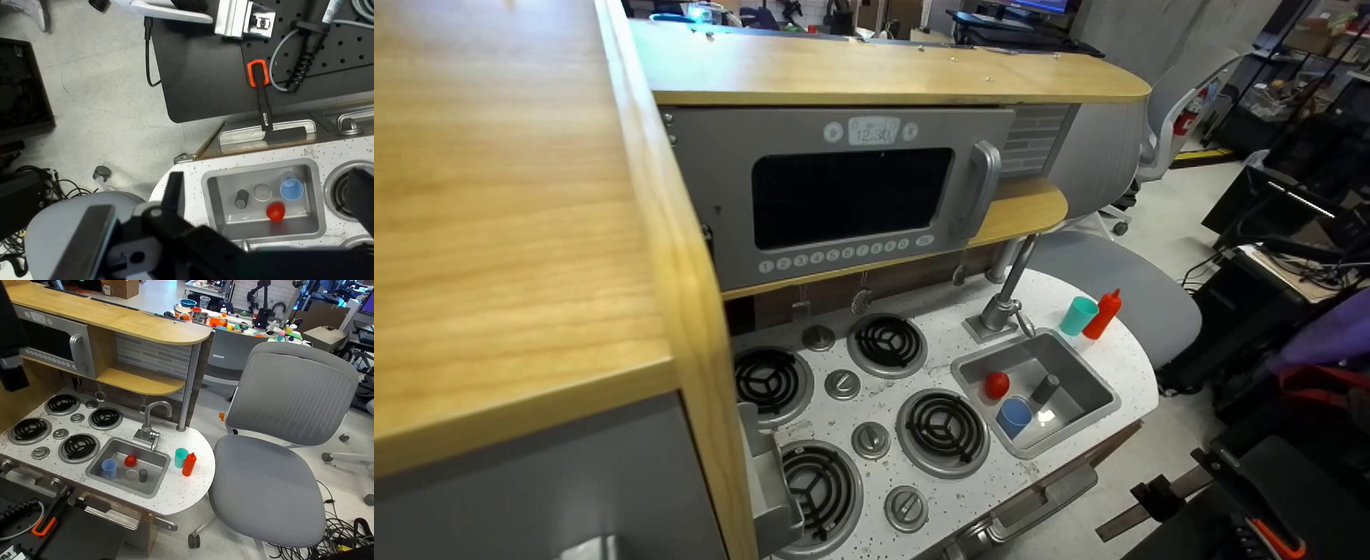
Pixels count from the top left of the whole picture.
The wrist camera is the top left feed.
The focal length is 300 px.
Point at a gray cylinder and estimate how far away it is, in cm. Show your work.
Location: (242, 199)
Edge pixels: (239, 209), (244, 189)
Span in the image = √((244 - 239)² + (209 - 189)²) = 21 px
Actual span ≈ 5.1 cm
Depth = focal length × actual span / span in the image = 300 × 5.1 / 21 = 72.9 cm
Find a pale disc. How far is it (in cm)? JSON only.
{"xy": [262, 192], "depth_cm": 74.0}
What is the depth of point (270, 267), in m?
0.08
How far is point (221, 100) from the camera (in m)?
0.50
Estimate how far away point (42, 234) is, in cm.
94.9
